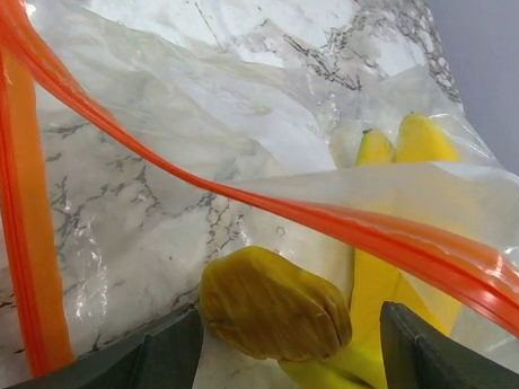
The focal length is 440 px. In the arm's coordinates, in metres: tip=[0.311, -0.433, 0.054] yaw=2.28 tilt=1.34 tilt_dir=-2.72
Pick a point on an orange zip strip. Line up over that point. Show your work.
Orange zip strip: at (9, 98)
Where the gripper would land: (289, 312)
Error right in the picture ≈ -0.083 m
Error up in the picture ≈ 0.053 m
Picture right, in the arm's axes = (cos(yaw), sin(yaw)) = (cos(2.28), sin(2.28)) = (-0.651, 0.759)
Picture up, in the arm's axes = (-sin(yaw), cos(yaw)) = (-0.759, -0.651)
Move = error right × picture right + error up × picture up = -0.083 × (-0.651, 0.759) + 0.053 × (-0.759, -0.651) = (0.014, -0.098) m
Target = tip + move = (0.311, -0.433) + (0.014, -0.098) = (0.325, -0.531) m
Distance to move = √(0.014² + (-0.098)²) = 0.099 m
Lined up already (within 0.02 m)? 0.099 ≥ 0.02, so no
